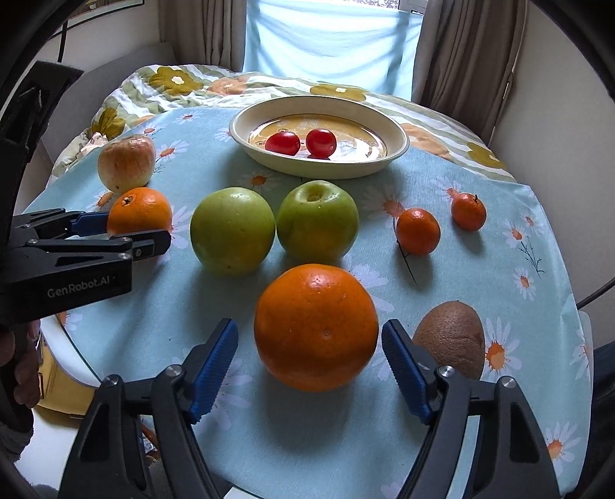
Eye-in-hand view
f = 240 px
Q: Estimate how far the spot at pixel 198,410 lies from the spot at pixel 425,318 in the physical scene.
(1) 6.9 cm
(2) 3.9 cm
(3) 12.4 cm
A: (3)
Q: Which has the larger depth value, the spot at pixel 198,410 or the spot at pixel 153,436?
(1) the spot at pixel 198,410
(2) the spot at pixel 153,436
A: (2)
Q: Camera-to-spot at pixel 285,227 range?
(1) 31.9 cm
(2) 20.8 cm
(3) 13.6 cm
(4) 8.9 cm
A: (3)
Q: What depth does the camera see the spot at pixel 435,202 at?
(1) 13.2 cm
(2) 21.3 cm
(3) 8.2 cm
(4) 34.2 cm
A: (2)
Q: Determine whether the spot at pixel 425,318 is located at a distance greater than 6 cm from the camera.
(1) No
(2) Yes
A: (2)
